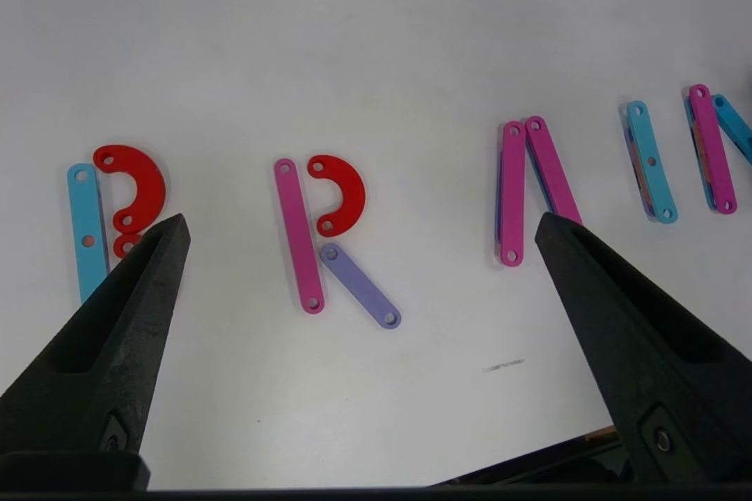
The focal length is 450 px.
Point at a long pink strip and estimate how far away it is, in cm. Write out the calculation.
Location: (512, 168)
Edge pixels: (510, 266), (512, 121)
Size in the image = sqrt((512 - 510)**2 + (266 - 121)**2) = 145 px
Physical size ~ 13.1 cm
Depth = focal length * physical size / size in the image = 450 * 13.1 / 145 = 40.7 cm
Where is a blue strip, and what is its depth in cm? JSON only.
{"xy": [88, 227], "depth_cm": 33.6}
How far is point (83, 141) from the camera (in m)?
0.356
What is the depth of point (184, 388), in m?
0.340
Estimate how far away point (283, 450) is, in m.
0.343
